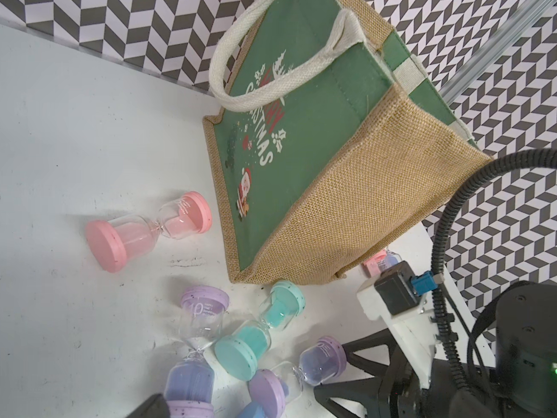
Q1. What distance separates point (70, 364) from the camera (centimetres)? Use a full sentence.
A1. The depth of point (70, 364) is 20.3cm.

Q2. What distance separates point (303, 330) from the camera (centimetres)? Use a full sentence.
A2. The depth of point (303, 330) is 32.9cm.

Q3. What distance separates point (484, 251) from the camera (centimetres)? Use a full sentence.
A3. The depth of point (484, 251) is 65.5cm.

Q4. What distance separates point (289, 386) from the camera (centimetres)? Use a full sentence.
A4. The depth of point (289, 386) is 28.3cm.

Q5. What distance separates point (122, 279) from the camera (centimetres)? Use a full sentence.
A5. The depth of point (122, 279) is 25.3cm.

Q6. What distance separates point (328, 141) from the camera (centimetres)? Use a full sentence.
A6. The depth of point (328, 141) is 22.5cm.

